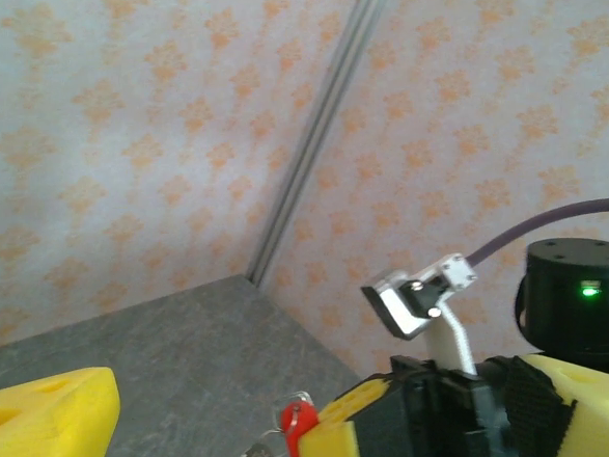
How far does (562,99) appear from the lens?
574 mm

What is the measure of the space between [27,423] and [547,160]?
676 mm

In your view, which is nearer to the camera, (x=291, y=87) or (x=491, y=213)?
(x=491, y=213)

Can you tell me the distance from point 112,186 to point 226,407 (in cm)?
35.4

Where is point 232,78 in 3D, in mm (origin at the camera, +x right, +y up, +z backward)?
(-105, 220, -596)

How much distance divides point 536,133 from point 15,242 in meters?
0.718

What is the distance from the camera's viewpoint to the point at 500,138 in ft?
2.058

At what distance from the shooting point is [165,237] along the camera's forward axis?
674 millimetres

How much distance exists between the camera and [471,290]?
0.680m

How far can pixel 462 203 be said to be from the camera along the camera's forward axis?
67.2cm

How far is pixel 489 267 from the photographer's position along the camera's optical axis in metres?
0.659

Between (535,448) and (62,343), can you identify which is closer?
(535,448)

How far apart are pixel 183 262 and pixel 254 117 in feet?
0.949

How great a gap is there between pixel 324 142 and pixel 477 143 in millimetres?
286

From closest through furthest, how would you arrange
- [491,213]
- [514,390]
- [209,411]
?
[514,390]
[209,411]
[491,213]

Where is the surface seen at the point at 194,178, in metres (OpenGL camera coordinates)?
(-0.175, 0.080, -0.650)

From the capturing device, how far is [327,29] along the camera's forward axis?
68.4 cm

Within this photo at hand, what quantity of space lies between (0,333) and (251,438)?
36.4cm

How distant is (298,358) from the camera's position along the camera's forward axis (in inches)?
29.40

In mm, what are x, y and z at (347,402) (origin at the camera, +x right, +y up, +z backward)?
(27, -110, -258)

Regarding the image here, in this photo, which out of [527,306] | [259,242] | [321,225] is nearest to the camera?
[527,306]

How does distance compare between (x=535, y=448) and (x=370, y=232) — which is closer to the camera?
(x=535, y=448)

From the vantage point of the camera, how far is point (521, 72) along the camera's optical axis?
1.967 ft
